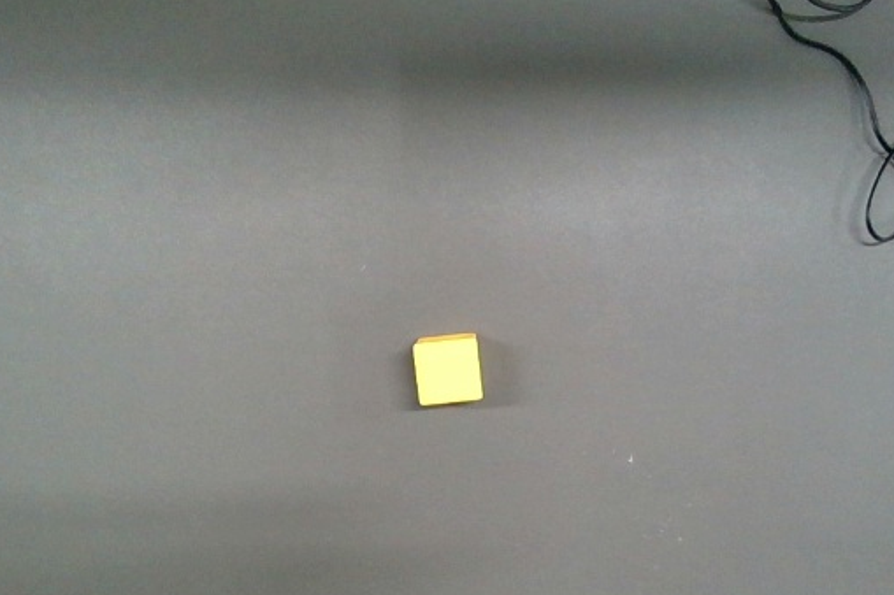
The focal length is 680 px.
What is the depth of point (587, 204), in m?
0.566
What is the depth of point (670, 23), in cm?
54.5
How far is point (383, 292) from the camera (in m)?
0.579
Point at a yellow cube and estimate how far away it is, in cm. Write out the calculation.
Position in the image: (447, 362)
Opposite edges: (444, 335), (451, 403)
Apparent span = √((451 - 444)² + (403 - 335)²) = 68 px
Actual span ≈ 5.4 cm
Depth = focal length · actual span / apparent span = 680 · 5.4 / 68 = 54.0 cm
